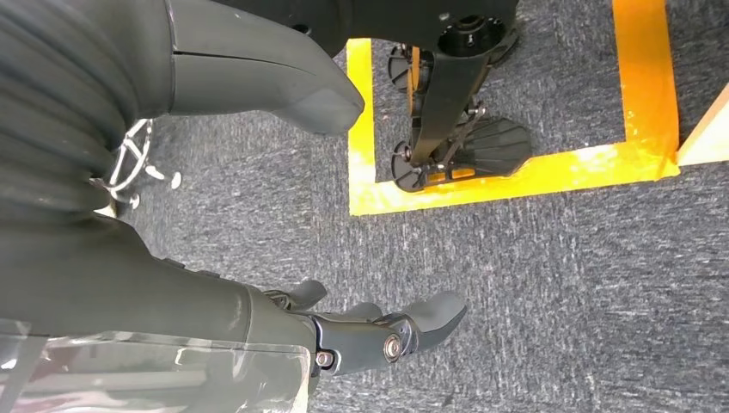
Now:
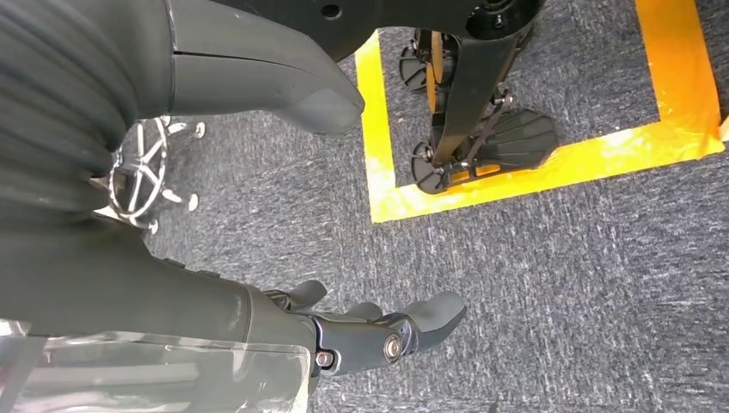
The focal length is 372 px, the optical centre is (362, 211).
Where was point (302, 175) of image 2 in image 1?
[285, 163]
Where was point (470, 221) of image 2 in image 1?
[443, 221]
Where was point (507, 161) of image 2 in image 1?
[482, 166]
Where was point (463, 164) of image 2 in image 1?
[440, 166]
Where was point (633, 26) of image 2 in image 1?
[610, 47]
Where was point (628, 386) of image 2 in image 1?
[572, 387]
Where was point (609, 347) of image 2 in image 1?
[558, 349]
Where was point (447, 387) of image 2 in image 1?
[408, 377]
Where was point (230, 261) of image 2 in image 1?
[209, 241]
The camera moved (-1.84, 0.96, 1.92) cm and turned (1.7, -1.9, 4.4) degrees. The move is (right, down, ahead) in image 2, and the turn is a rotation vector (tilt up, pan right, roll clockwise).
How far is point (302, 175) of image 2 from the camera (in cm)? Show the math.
Same point in image 1: (285, 163)
Lens distortion: small
With the camera's turn undone = (285, 163) rotated by (-1.7, 1.9, -4.4) degrees = (295, 180)
Shift in x = 295 - 302 = -7 px, too small to triangulate
Depth ≈ 90.0 cm
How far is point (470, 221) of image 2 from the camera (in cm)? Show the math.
Same point in image 1: (443, 221)
Lens distortion: small
With the camera's turn undone = (443, 221) rotated by (-1.7, 1.9, -4.4) degrees = (457, 225)
Shift in x = 457 - 470 = -13 px
Pixels from centre = 457 - 362 = 95 px
Depth = (focal length · move right - pixels from centre · move ahead) / shift = (372 · (-1.84) - 95 · 1.92) / (-13) = (-684.48 - 182.4) / (-13) = -866.88 / (-13) = 66.7 cm
